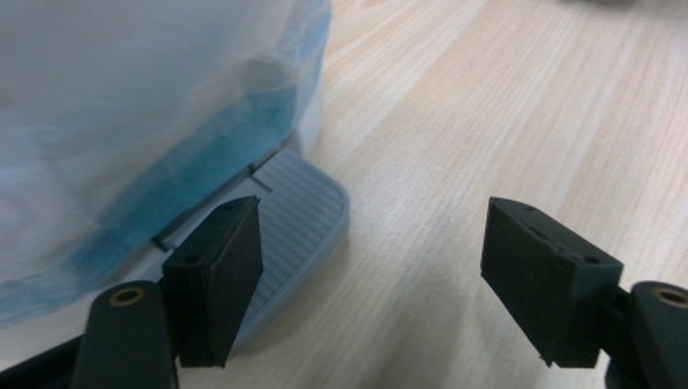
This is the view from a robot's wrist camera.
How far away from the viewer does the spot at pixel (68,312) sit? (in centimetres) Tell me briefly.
Approximately 9.4 centimetres.

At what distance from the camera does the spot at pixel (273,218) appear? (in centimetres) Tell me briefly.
Estimated at 10.5 centimetres.

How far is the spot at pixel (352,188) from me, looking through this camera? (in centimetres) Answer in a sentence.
I'd estimate 14.6 centimetres.

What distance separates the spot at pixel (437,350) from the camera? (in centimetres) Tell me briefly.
Looks like 10.9 centimetres.

